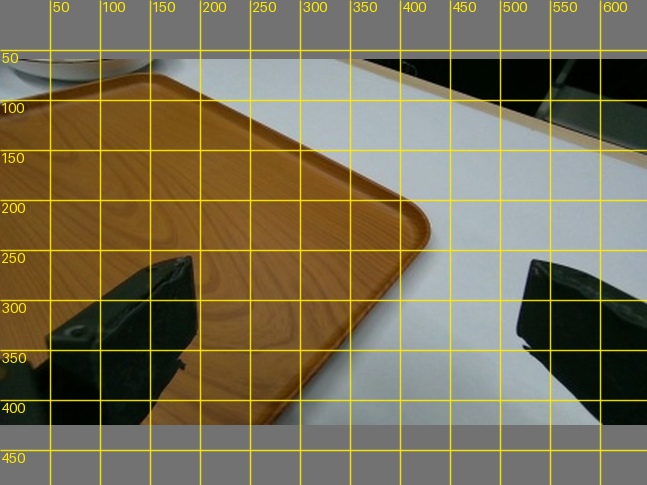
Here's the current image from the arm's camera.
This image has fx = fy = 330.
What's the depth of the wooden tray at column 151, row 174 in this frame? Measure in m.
0.269 metres

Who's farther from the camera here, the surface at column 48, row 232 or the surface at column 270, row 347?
the surface at column 48, row 232

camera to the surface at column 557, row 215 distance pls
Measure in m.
0.275 metres

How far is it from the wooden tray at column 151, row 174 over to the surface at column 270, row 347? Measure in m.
0.183 metres

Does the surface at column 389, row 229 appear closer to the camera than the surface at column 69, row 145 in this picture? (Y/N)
Y

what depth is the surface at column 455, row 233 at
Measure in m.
0.251 metres

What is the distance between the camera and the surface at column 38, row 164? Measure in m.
0.266 metres

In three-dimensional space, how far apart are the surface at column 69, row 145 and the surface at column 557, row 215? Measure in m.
0.422 metres

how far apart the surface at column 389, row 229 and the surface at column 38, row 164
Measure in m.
0.285 metres

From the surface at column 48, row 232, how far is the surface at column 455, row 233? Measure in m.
0.285 metres

